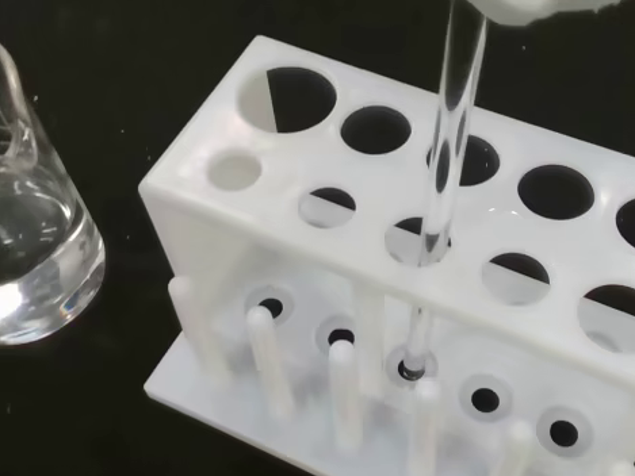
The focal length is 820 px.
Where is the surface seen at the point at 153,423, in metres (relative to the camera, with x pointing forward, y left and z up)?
(0.299, 0.058, -0.067)

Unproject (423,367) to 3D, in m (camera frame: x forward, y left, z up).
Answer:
(0.301, -0.039, -0.048)

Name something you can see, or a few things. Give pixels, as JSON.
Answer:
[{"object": "thin clear glass rod", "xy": [451, 127]}]

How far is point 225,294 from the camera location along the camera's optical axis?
0.322 meters

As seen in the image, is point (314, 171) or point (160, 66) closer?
point (314, 171)

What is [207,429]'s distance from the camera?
29.7 centimetres

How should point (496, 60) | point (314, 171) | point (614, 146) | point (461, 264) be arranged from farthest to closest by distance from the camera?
point (496, 60)
point (614, 146)
point (314, 171)
point (461, 264)

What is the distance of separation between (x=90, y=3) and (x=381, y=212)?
0.262 meters

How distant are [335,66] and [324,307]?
0.096 m

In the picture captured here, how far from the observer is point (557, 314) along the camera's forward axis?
0.692ft

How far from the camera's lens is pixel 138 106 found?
1.274 feet

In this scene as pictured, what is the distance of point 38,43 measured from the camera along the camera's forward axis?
0.417 metres

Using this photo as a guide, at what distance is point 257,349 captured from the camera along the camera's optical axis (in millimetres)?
252

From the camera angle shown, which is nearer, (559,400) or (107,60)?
(559,400)

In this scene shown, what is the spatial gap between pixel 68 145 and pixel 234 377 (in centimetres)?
14.3

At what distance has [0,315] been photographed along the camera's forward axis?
305 millimetres

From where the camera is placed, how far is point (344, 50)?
401mm
